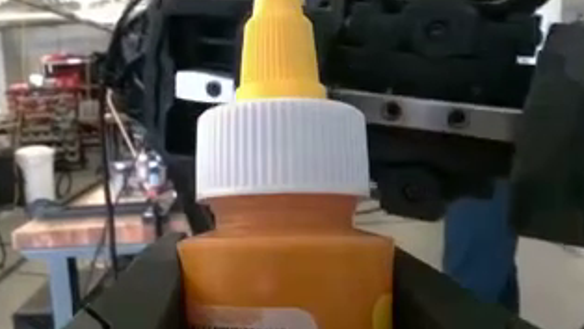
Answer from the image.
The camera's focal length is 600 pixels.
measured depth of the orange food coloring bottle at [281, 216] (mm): 87
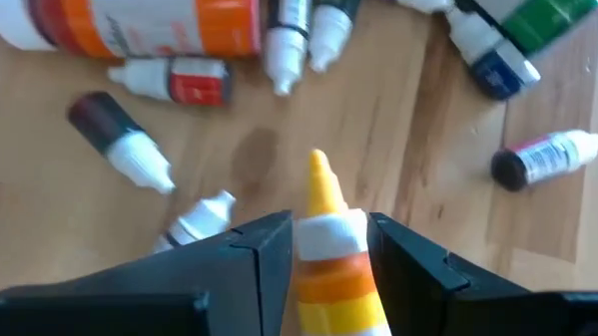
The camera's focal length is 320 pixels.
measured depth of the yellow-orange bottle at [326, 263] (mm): 110
